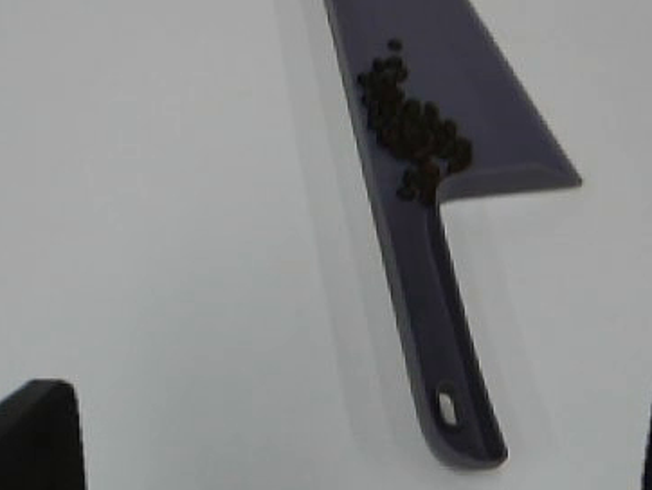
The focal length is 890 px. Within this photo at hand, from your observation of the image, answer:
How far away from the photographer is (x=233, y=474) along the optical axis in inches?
15.02

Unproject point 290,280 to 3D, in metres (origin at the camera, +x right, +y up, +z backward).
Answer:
(-0.017, -0.017, -0.431)

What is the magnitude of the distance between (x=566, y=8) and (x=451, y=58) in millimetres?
87

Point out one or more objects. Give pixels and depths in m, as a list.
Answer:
- dustpan (469, 110): 0.494 m

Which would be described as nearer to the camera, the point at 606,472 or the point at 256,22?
the point at 606,472

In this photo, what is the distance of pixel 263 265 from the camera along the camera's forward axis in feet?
1.427

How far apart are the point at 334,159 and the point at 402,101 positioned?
5.7 centimetres

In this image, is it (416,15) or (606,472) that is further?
(416,15)

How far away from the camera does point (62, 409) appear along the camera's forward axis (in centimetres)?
11.3

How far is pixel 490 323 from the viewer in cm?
42.3

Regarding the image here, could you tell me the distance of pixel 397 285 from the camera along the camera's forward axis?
0.420m

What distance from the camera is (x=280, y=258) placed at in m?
0.438

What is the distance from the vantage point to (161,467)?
0.382m

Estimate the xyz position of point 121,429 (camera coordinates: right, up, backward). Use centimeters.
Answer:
(-8.7, -7.9, -39.0)

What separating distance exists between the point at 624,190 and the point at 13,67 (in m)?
0.339

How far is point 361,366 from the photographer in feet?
1.342

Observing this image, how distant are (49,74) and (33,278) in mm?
129
